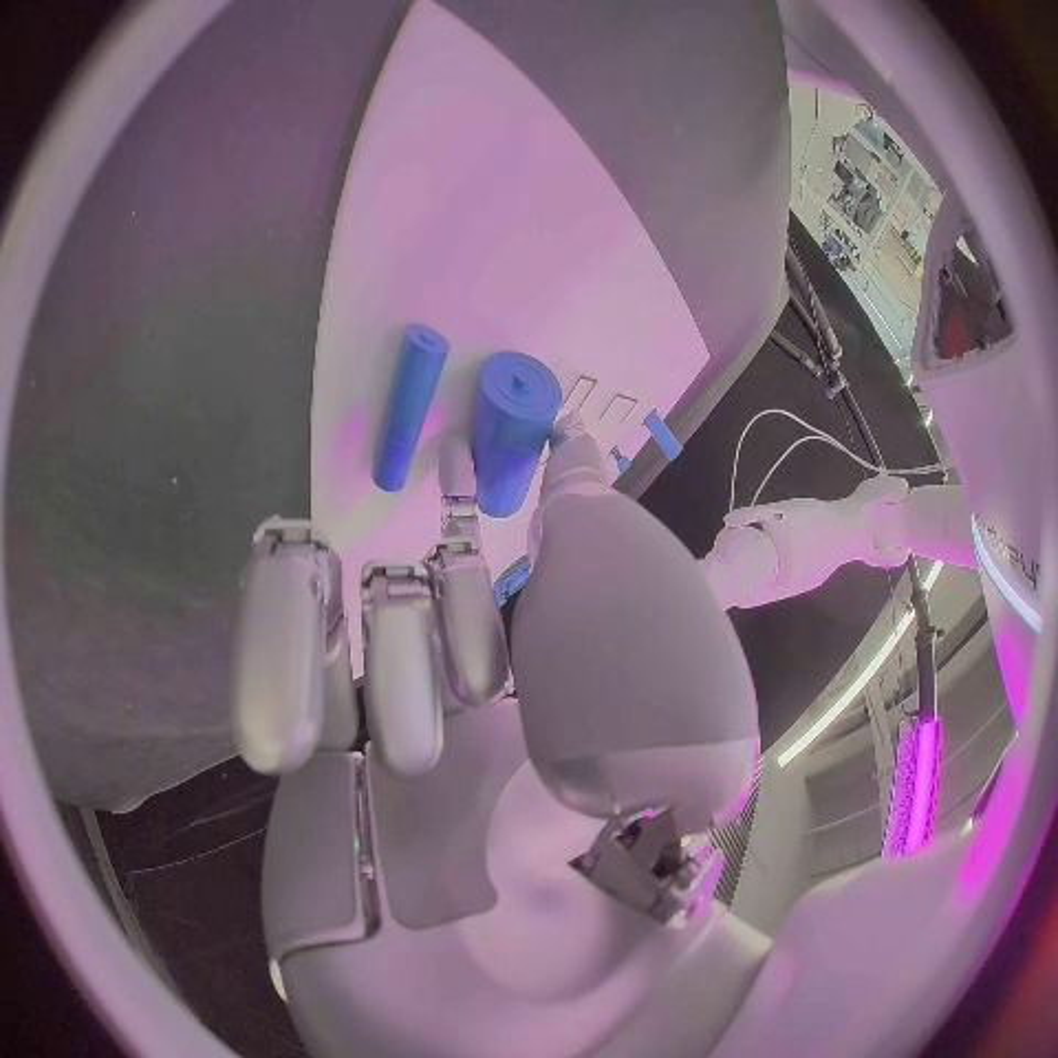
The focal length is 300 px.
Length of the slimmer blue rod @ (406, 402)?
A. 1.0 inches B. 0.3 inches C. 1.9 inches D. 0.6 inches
C.
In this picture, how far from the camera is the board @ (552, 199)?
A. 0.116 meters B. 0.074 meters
B.
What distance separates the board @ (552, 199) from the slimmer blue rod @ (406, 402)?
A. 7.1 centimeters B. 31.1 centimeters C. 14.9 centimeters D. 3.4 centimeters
A.
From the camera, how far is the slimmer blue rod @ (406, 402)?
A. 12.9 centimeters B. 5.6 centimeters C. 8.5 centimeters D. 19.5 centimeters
C.
